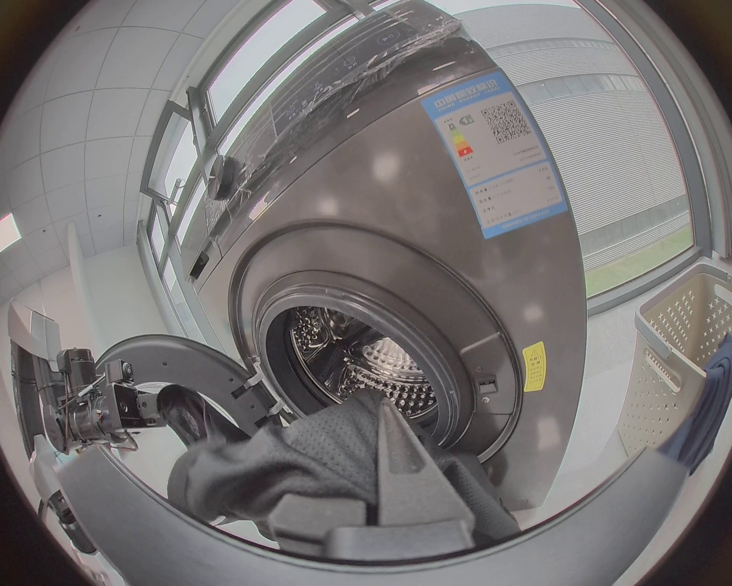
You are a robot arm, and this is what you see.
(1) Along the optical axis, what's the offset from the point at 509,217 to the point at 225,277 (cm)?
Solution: From the camera, the point at 225,277 is more distant than the point at 509,217 by 16.2 centimeters.
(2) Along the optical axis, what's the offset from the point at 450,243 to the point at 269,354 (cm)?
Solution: From the camera, the point at 269,354 is more distant than the point at 450,243 by 17.8 centimeters.
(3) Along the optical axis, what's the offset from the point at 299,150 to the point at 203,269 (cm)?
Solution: From the camera, the point at 203,269 is more distant than the point at 299,150 by 15.3 centimeters.
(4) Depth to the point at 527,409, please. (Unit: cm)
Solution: The estimated depth of the point at 527,409 from the camera is 14.8 centimeters.
